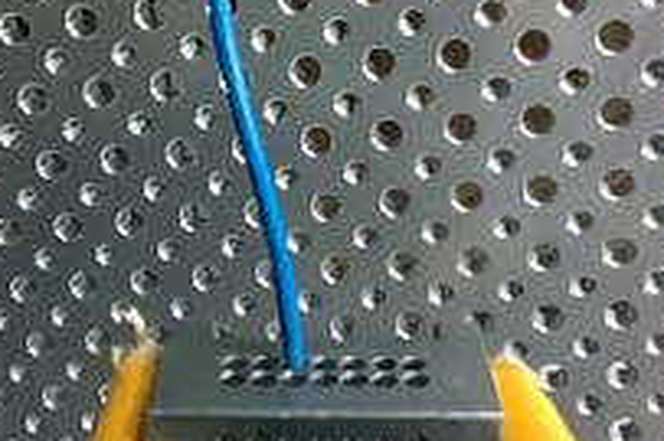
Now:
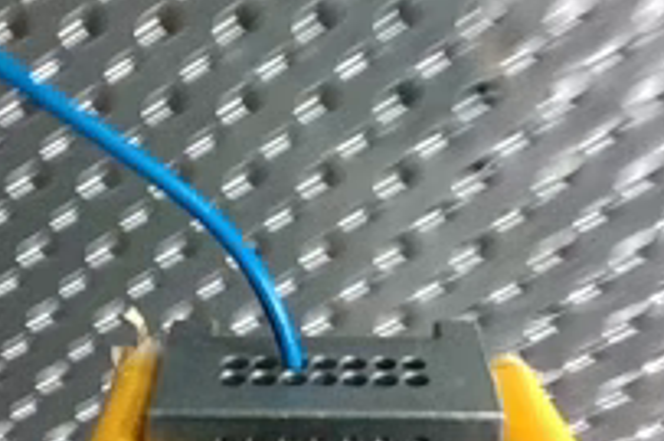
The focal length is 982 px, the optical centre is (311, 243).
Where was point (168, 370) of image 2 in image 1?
on the gripper
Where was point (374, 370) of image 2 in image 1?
on the gripper
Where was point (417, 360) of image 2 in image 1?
on the gripper
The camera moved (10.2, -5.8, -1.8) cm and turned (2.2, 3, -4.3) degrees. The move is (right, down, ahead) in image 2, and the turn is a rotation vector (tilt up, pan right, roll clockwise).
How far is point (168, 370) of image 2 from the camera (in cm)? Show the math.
In image 1: it moves with the camera, so can't triangulate
Estimated depth ≈ 12.1 cm
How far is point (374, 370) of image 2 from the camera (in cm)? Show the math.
In image 1: it moves with the camera, so can't triangulate
Estimated depth ≈ 12.0 cm
